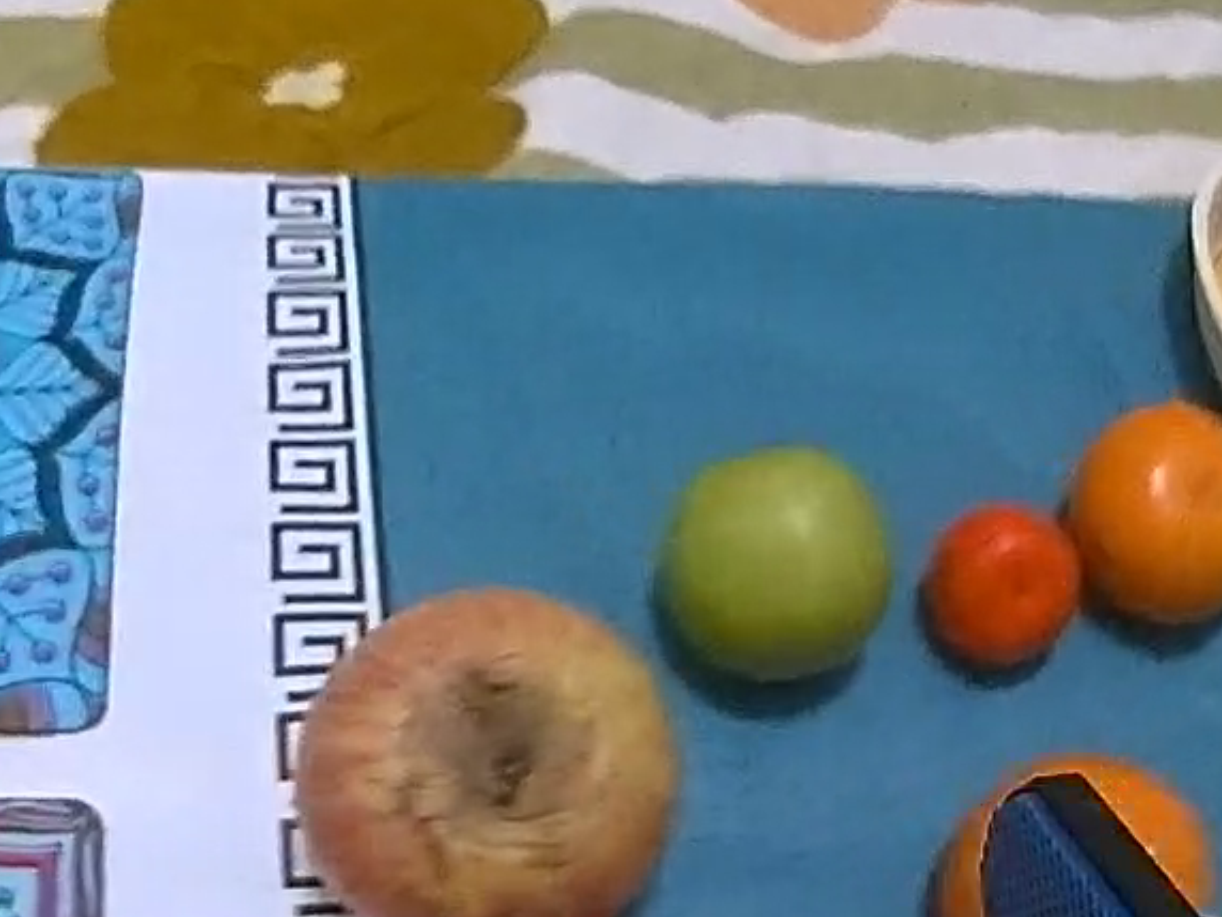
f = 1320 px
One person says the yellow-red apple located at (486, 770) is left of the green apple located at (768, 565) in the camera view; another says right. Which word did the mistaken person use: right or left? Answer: Right
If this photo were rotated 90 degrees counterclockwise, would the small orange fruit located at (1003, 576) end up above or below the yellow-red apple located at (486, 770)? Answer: Above
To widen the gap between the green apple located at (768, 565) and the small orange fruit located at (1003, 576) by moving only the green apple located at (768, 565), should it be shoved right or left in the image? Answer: Left
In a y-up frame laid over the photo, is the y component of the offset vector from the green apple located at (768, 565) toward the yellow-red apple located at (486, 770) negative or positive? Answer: Negative
